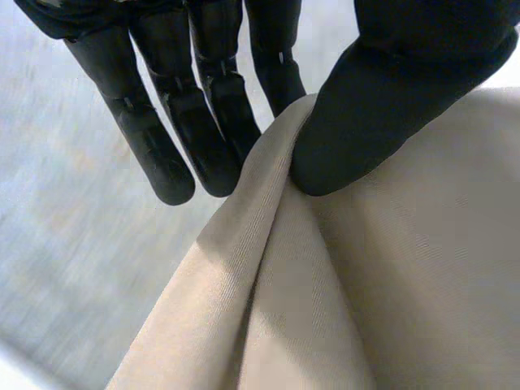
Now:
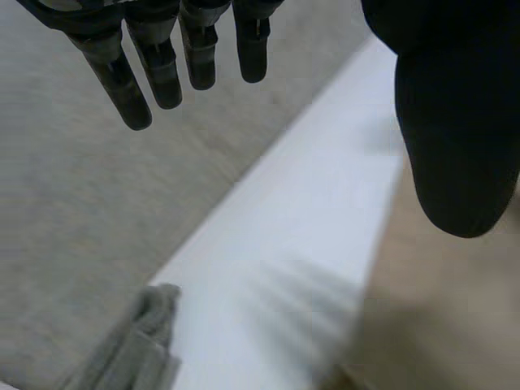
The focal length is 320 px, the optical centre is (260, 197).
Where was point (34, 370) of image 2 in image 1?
out of view
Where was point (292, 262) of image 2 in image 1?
out of view
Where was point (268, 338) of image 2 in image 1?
out of view
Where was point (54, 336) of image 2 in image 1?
out of view
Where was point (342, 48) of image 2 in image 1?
out of view
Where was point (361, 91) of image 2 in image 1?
out of view
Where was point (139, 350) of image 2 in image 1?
out of view
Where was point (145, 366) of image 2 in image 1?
out of view
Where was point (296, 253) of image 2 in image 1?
out of view
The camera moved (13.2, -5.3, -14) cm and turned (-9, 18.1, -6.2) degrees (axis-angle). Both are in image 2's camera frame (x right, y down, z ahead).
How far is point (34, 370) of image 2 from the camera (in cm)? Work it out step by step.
Match in image 1: out of view, so can't triangulate
Depth ≈ 60.0 cm
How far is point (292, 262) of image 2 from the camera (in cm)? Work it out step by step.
Match in image 1: out of view, so can't triangulate
Depth ≈ 39.1 cm
